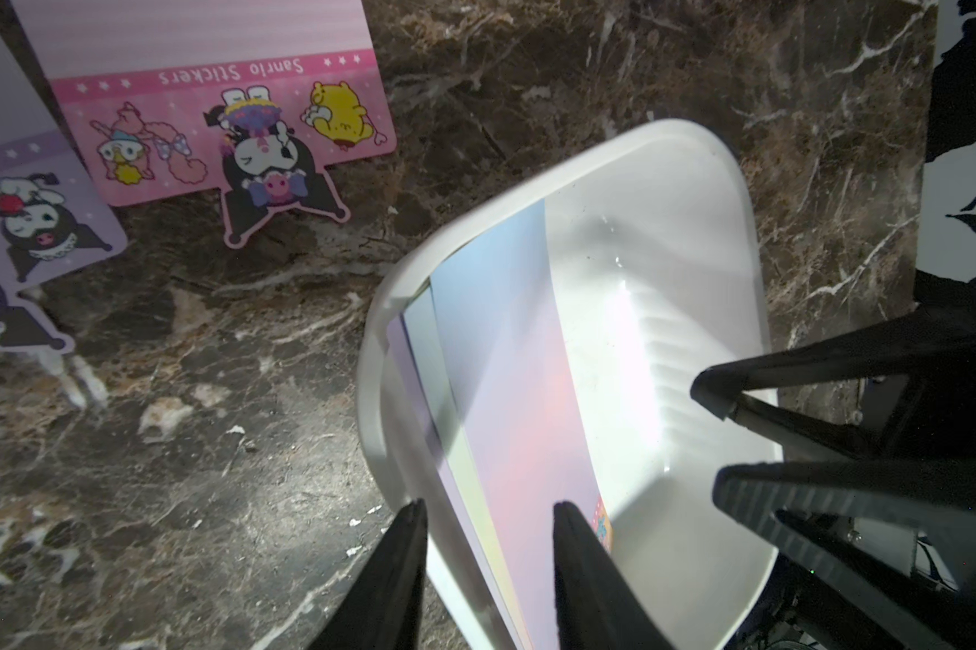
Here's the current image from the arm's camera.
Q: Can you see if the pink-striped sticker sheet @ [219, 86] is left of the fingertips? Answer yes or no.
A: yes
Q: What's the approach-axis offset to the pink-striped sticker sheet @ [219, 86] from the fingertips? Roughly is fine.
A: 8 centimeters
